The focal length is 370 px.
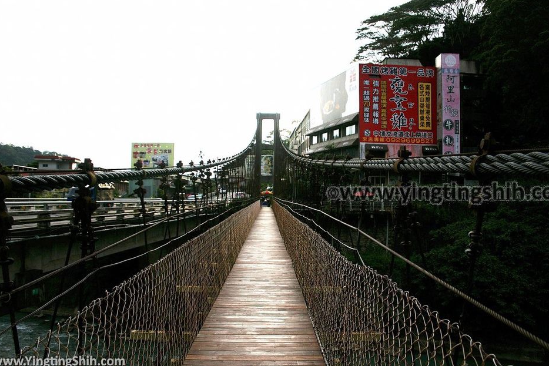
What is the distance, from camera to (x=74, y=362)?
1148mm

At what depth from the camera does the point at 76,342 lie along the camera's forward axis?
4.00ft

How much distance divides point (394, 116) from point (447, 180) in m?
5.47

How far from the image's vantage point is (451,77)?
19588mm

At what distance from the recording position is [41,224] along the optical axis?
23.9 feet

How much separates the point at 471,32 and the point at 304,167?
25116 mm

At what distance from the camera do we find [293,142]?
4750 cm

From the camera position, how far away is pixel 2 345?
10.9 m

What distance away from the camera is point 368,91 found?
19.8m

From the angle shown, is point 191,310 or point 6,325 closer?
point 191,310

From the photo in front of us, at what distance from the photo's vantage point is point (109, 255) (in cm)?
860

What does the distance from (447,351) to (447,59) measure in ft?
71.4

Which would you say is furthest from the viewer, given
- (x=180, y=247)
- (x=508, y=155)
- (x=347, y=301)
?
(x=180, y=247)

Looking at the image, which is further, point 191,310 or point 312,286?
point 312,286

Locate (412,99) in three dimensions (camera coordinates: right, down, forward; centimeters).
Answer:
(726, -439, 1976)

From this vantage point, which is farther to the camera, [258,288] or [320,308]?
[258,288]

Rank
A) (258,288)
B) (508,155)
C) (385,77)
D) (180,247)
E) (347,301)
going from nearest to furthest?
(508,155)
(347,301)
(180,247)
(258,288)
(385,77)

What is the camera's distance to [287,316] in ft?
10.5

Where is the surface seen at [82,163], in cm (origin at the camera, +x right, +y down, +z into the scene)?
(-88, -9, 172)

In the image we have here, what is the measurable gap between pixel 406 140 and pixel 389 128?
1.19 metres

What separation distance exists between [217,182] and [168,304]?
3.31 m

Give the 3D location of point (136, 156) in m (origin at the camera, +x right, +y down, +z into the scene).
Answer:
(-10.08, -1.93, 27.43)

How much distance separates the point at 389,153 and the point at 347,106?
199 inches
